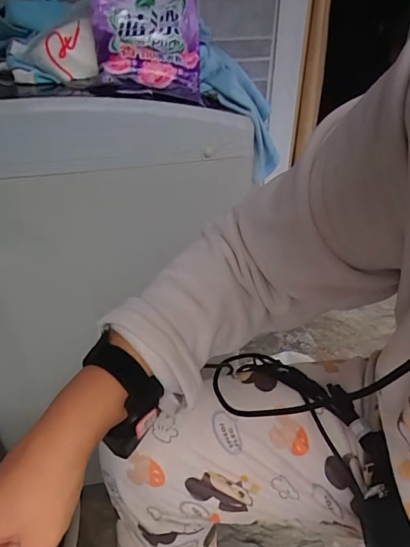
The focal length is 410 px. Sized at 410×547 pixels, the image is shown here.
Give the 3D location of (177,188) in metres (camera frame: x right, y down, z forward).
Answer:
(-0.041, -0.126, 0.622)

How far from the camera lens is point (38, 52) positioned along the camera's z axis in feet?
1.873

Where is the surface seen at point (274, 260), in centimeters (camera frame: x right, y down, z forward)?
(5.1, -0.9, 31.0)

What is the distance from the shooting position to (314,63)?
1235 millimetres

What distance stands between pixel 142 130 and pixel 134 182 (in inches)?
2.87

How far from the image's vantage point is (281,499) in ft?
1.545

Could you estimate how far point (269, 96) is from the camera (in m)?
1.061

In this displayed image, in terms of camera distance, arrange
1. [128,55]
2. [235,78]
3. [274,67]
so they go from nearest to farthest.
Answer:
[128,55] → [235,78] → [274,67]

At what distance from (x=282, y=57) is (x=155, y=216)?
65.5 centimetres

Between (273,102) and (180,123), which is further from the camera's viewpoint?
(273,102)

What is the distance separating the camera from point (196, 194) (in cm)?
64.7

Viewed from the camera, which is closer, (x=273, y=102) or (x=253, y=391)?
(x=253, y=391)

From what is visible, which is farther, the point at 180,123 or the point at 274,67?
the point at 274,67

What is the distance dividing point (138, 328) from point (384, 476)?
0.270 metres

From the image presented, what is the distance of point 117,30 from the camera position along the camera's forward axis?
0.566m

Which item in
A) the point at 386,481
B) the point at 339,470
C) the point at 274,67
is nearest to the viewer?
the point at 386,481

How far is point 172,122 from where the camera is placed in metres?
0.561

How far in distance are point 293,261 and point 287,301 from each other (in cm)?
5.0

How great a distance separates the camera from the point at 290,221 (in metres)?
0.298

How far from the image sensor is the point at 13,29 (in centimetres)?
61.4

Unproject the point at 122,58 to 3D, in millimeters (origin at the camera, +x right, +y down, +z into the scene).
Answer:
(-108, -276, 543)

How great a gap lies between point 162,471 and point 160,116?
1.452ft

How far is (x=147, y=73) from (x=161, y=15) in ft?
0.253
